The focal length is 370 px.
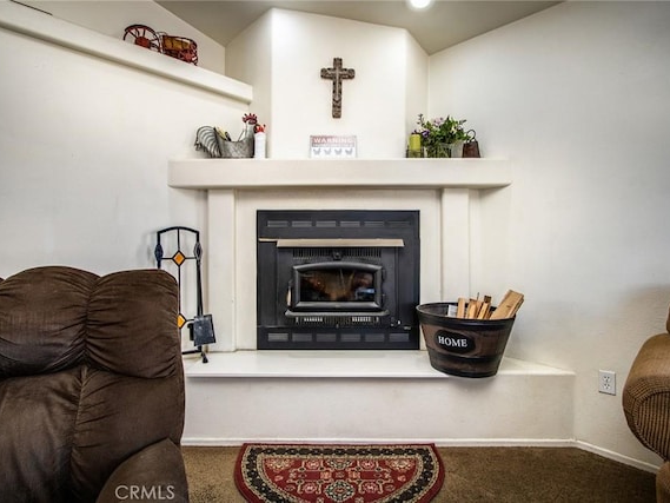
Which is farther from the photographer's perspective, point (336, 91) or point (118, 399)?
point (336, 91)

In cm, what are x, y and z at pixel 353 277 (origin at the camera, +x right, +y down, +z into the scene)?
(12, 17, 237)

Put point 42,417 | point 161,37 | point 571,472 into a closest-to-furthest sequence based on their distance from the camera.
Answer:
point 42,417 < point 571,472 < point 161,37

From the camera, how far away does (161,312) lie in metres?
1.12

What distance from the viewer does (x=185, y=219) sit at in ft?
7.59

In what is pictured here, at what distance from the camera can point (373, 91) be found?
240 cm

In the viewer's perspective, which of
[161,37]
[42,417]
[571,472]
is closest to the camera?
[42,417]

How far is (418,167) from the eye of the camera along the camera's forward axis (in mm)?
2198

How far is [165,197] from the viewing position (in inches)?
88.0

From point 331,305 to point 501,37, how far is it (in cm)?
198

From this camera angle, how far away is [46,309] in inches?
41.8

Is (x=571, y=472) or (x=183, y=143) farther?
(x=183, y=143)

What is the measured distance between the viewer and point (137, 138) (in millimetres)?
2115

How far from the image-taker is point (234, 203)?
2.36 m

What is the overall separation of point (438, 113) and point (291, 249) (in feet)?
4.61

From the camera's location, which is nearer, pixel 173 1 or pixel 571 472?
pixel 571 472

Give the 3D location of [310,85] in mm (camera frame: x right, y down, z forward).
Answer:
(-159, -1069, 2373)

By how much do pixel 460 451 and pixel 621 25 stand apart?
2305mm

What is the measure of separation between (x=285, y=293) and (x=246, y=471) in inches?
39.5

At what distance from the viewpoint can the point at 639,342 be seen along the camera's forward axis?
180 cm

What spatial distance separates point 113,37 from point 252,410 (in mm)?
2188

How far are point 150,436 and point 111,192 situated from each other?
4.95 ft

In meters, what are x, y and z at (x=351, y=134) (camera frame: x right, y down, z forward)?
(0.11, -0.75, 2.38)
